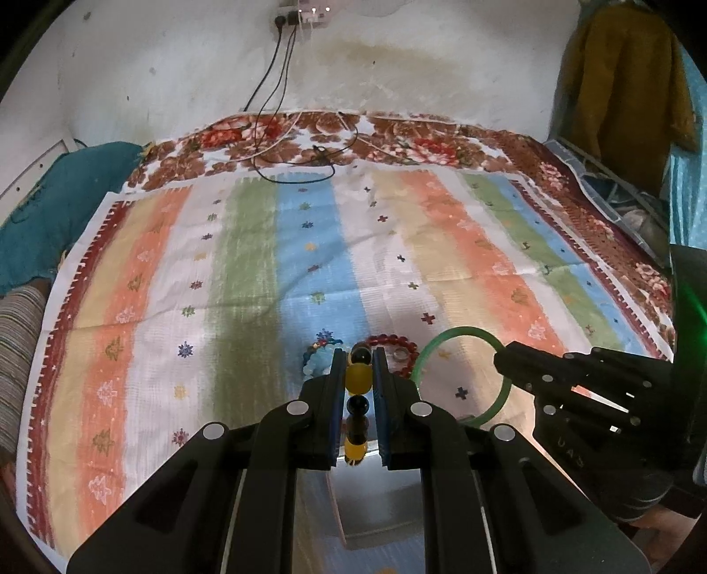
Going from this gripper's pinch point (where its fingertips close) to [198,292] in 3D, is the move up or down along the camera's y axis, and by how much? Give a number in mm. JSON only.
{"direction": "up", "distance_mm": 33}

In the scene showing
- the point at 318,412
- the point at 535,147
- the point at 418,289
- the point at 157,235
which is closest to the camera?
the point at 318,412

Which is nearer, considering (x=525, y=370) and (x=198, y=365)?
(x=525, y=370)

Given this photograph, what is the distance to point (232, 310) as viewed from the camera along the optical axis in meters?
0.341

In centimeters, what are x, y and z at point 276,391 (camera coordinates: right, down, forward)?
(-9.0, 11.2, 27.8)

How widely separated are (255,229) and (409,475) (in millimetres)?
444

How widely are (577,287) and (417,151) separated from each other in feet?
1.940

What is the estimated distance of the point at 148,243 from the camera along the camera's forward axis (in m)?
0.411

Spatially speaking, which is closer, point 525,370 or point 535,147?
point 525,370

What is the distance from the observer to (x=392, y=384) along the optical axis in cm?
9.2

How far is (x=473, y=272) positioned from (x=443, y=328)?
0.141 metres

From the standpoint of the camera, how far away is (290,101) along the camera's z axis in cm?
71.6

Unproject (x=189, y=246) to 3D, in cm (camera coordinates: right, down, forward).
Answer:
(-30.0, -8.0, 41.3)

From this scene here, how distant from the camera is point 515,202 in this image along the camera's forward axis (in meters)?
0.655

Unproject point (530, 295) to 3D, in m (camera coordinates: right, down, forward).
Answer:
(0.307, 0.008, 0.417)

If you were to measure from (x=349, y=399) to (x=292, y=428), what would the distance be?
48mm

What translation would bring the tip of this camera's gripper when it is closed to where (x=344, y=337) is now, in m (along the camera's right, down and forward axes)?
(-0.017, 0.023, 0.204)

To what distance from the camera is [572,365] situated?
0.414 feet

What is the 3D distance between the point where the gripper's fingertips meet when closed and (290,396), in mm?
183

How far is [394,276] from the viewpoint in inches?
16.07

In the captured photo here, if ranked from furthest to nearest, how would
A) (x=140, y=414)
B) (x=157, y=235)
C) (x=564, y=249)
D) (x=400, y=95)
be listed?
(x=400, y=95) → (x=564, y=249) → (x=157, y=235) → (x=140, y=414)

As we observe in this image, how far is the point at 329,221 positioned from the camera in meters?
0.486

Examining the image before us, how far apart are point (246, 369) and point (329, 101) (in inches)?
33.82

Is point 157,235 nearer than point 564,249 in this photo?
Yes

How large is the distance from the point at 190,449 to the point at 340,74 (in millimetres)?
977

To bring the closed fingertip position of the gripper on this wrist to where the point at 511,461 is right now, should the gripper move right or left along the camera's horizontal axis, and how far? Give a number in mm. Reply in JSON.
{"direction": "right", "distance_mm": 40}

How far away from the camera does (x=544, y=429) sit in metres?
0.091
